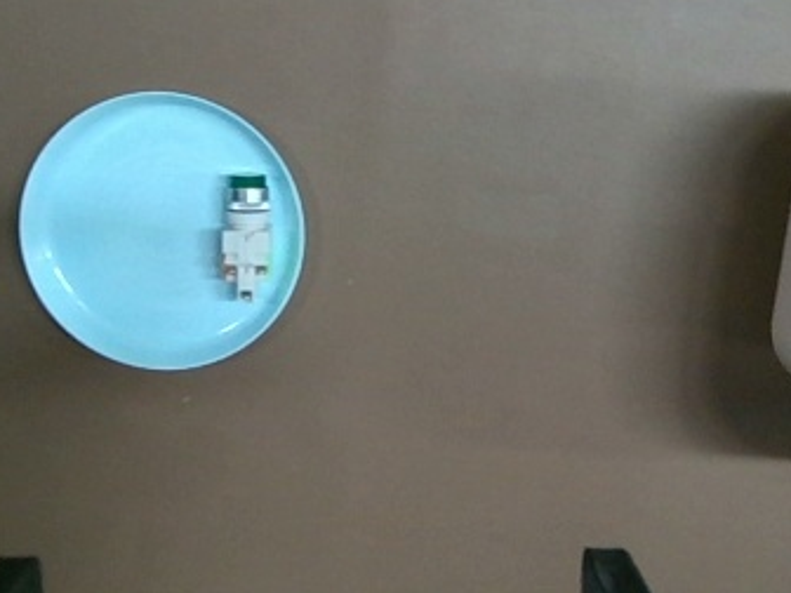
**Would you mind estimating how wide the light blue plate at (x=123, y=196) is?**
19 cm

